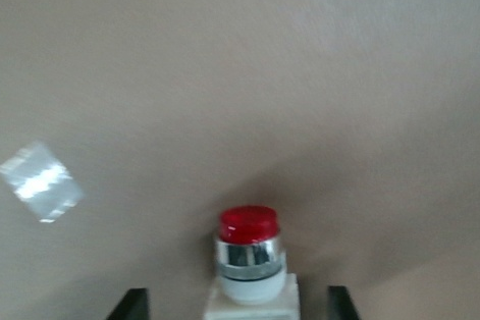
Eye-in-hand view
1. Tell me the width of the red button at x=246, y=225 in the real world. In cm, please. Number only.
2.2
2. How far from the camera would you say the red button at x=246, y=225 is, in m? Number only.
0.152
